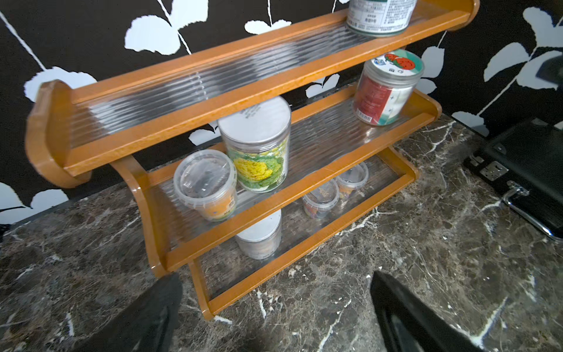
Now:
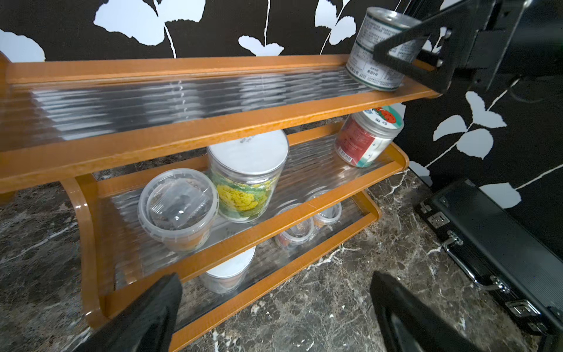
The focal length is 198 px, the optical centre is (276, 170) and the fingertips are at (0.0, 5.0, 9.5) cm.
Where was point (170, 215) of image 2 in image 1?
[198, 188]
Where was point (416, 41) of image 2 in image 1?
out of view
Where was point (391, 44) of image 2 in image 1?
out of view
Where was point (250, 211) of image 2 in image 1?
[268, 180]
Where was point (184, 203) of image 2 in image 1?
[208, 177]
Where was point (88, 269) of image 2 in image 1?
[149, 236]
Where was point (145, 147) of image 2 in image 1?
[162, 129]
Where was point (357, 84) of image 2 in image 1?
[358, 37]
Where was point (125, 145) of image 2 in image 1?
[149, 130]
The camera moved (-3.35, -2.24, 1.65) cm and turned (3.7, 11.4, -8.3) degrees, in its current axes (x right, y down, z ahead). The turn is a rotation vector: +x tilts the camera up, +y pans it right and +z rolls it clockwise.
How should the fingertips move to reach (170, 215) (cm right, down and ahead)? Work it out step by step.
In image 1: (198, 188)
Lens distortion: small
With the camera's turn undone = (198, 188) rotated by (-3.7, -11.4, 8.3) degrees = (144, 188)
Shift in y = 188 - 215 = -27 px
Pixels from centre = 188 - 170 = 18 px
Depth = (focal length * move down - pixels from centre * move ahead) / shift = (198 * (-2.24) - 18 * 1.65) / (-27) = (-443.52 - 29.7) / (-27) = -473.22 / (-27) = 17.5 cm
Right of the camera: about -9.3 cm
Down from the camera: about 3.7 cm
From the fingertips = (right, down, depth) - fingertips = (-9.3, 3.7, 17.5) - (0.0, 5.0, 9.5) = (-9.3, -1.3, 8.0) cm
Between the fingers? no
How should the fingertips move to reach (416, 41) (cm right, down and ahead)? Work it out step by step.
In image 1: out of view, so can't triangulate
Depth by eye: about 20.3 cm
Right of the camera: about 14.5 cm
Down from the camera: about -12.5 cm
From the fingertips = (right, down, depth) - fingertips = (14.5, -12.5, 20.3) - (0.0, 5.0, 9.5) = (14.5, -17.5, 10.8) cm
Between the fingers? no
